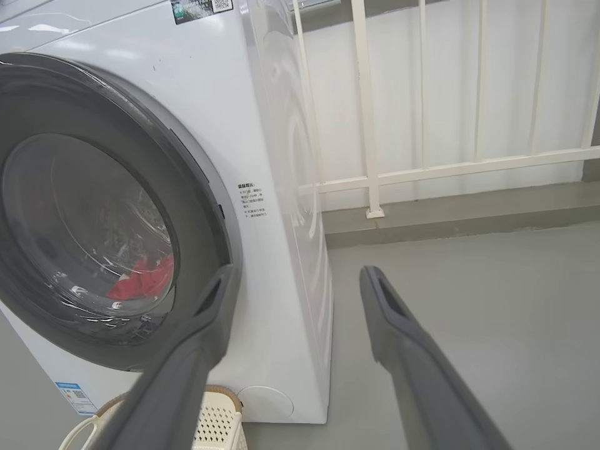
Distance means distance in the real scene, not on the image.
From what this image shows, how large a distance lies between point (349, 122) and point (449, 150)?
454mm

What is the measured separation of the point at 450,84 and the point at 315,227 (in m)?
0.993

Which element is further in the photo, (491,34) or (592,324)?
(491,34)

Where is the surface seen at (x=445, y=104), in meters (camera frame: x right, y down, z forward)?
(0.605, -0.505, 1.336)

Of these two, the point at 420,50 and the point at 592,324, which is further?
the point at 420,50

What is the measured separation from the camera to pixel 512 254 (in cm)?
106.4

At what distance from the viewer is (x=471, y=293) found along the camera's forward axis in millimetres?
914

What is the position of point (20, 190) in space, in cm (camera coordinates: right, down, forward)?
(-45.2, -5.7, 47.0)

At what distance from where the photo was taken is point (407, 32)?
1265 millimetres

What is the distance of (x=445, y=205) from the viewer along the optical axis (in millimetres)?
1373

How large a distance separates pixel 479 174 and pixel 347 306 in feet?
3.140

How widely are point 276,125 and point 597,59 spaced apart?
4.699 ft

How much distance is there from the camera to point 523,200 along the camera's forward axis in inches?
50.53

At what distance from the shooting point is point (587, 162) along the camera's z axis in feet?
4.451

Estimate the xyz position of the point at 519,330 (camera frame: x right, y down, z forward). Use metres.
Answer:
(0.540, 0.262, 0.747)

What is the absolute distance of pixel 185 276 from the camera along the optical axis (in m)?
0.434

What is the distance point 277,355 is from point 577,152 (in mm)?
1475

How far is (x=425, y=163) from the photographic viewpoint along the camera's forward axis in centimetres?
140.5

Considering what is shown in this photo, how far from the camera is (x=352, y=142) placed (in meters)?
1.437

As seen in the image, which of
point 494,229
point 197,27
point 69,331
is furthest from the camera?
point 494,229

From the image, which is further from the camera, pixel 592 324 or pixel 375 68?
pixel 375 68

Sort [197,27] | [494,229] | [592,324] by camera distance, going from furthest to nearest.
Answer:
[494,229]
[592,324]
[197,27]

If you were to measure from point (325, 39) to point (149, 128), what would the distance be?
121.1cm
